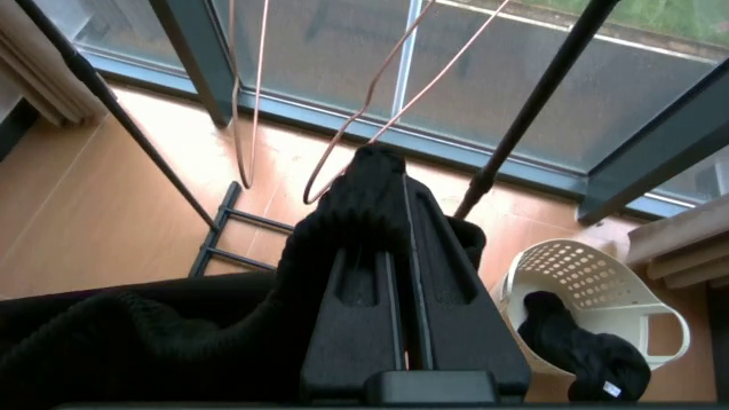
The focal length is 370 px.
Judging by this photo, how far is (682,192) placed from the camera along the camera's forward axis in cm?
133.4

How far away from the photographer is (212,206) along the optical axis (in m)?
1.400

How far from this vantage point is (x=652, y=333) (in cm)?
108.5

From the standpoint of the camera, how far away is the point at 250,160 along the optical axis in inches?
58.05

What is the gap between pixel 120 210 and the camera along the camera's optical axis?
4.537 feet

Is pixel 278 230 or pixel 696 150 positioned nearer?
pixel 696 150

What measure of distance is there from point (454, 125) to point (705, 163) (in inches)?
31.31

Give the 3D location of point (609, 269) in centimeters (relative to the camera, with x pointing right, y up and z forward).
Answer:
(71.7, -18.9, 107.7)

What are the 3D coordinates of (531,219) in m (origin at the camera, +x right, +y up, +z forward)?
(0.640, -0.055, 1.417)

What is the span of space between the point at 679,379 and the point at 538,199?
0.737m

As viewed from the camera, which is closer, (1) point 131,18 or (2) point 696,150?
(2) point 696,150

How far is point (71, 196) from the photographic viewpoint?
1.400 meters

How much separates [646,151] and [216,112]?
1.503m

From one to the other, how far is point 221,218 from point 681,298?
169.0 cm

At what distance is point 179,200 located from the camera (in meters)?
1.406

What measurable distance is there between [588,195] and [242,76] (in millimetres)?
1423

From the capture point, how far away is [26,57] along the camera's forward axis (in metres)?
1.231

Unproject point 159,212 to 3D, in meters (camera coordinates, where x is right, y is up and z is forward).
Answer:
(-0.769, -0.028, 1.384)

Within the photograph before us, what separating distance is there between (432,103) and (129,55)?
1298 millimetres

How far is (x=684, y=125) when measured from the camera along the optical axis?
1.003 meters
